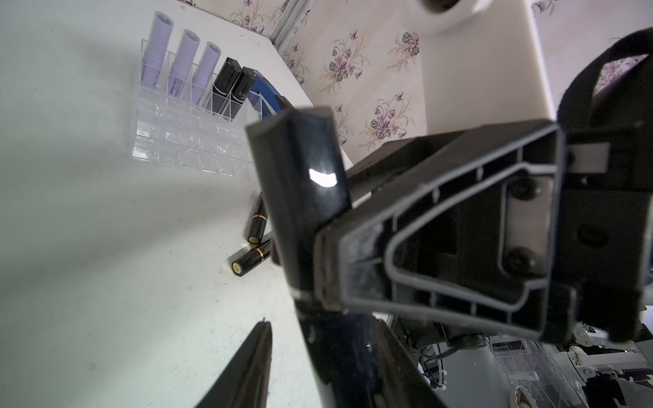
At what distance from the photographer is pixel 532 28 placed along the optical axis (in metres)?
0.08

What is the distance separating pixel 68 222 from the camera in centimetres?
19.1

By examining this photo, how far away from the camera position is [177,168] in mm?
280

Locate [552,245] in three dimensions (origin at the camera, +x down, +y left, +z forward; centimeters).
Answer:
(1.3, -7.0, 7.0)

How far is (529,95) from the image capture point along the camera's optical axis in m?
0.09

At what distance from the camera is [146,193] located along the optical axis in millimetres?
243

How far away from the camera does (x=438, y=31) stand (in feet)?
0.31

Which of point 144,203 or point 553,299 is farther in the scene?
point 144,203

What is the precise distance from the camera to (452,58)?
0.10 meters

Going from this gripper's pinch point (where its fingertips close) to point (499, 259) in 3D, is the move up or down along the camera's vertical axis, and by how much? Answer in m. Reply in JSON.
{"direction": "up", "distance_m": 0.032}

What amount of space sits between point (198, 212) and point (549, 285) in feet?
0.97

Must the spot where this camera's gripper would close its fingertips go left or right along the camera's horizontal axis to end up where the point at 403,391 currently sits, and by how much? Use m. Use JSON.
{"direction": "right", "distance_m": 0.022}

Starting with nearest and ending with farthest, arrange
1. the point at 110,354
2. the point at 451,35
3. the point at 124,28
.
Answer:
1. the point at 451,35
2. the point at 110,354
3. the point at 124,28

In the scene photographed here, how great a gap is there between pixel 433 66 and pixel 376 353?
11.6 cm

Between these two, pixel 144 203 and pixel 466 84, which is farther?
pixel 144 203

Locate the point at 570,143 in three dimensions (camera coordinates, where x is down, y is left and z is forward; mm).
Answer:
(-18, -84, 77)

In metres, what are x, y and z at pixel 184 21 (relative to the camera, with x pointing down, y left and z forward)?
(-0.320, 0.263, 0.435)

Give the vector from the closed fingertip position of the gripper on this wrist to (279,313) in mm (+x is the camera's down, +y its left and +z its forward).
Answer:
(78, 52, 183)

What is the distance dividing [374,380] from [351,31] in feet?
2.55

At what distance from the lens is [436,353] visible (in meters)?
0.40

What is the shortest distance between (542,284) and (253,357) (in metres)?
0.09

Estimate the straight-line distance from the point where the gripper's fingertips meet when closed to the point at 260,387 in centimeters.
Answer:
2.9

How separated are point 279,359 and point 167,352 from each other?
111 mm

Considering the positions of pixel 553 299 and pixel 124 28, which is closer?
pixel 553 299

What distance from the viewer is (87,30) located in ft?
0.94

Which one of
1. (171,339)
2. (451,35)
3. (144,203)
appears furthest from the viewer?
(144,203)

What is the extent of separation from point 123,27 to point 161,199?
270 millimetres
